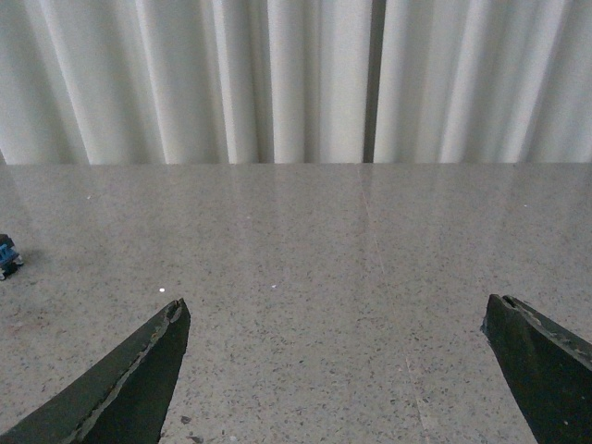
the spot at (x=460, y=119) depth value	24.5in.
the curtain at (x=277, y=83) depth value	23.8in.
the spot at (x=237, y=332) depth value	12.0in.
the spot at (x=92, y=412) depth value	2.4in.
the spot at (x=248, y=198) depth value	20.9in.
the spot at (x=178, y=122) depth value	25.5in.
